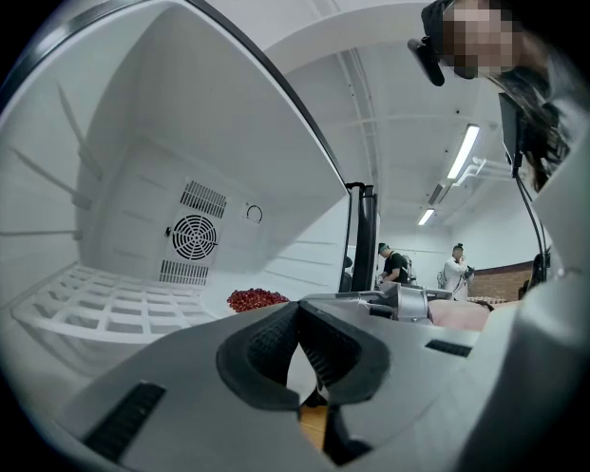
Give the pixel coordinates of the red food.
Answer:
(255, 298)

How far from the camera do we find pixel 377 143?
2.250m

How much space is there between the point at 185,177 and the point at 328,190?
0.860 feet

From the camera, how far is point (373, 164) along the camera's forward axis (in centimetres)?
276.7

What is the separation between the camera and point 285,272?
1.010 feet

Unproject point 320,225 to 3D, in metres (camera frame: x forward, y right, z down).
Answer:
(0.289, 0.052, -0.021)

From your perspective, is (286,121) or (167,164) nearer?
(286,121)

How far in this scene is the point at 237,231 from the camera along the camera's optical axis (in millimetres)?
303

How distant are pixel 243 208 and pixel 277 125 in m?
0.208

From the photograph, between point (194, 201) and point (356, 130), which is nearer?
point (194, 201)

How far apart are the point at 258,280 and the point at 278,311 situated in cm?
26.5

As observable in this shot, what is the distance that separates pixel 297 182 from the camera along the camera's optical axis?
25.3 cm

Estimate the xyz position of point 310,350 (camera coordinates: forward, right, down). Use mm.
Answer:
(90, 11, 86)

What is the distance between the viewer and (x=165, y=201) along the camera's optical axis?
18.2 centimetres

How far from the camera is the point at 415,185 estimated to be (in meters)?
2.951

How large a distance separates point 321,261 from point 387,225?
5756mm

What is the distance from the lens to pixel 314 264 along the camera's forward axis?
27.6 centimetres

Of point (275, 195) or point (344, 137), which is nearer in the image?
point (275, 195)
